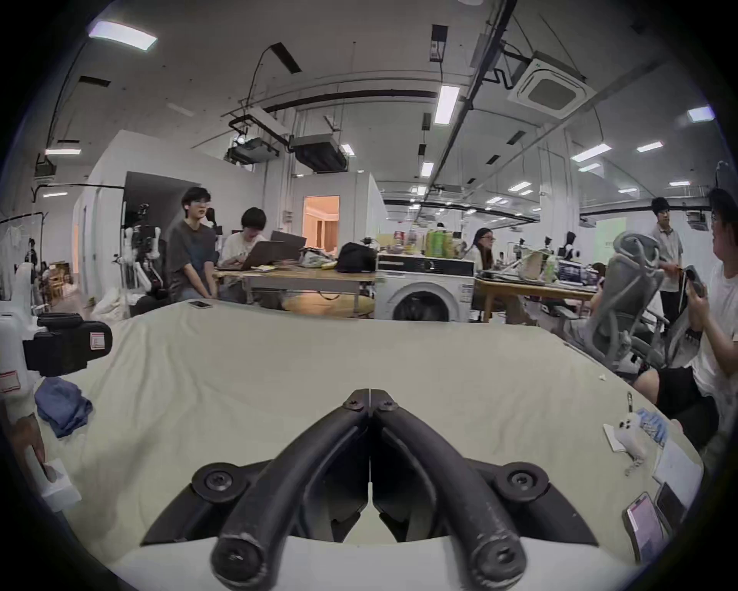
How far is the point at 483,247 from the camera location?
194.2cm

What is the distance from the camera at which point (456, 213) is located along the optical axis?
7.446 m

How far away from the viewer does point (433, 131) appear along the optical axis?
565.8cm

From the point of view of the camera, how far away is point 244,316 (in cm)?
87.3

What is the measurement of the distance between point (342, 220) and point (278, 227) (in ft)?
6.025

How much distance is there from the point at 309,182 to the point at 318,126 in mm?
1973

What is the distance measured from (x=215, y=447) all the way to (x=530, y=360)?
2.719ft

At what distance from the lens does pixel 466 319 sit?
4.070 feet

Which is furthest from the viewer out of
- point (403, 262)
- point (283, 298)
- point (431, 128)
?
point (431, 128)

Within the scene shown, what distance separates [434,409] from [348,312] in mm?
1123

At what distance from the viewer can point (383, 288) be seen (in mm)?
1259

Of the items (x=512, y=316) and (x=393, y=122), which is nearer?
(x=512, y=316)

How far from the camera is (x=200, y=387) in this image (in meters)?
0.367

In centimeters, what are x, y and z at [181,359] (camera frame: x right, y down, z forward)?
(-52.3, 17.7, 44.4)

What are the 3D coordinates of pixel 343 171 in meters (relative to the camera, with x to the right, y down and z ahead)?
(-0.753, -3.647, 5.750)

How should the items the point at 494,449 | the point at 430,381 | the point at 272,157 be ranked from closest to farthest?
the point at 494,449 → the point at 430,381 → the point at 272,157

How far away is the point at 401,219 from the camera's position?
7.687 metres

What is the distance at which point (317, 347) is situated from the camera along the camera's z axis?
2.130 ft

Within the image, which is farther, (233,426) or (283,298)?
(283,298)

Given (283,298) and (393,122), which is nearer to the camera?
(283,298)

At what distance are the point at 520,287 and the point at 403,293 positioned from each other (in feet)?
2.347

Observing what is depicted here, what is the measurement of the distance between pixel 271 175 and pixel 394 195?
443.0 cm

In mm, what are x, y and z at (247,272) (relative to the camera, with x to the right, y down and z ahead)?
(-670, -128, 1082)
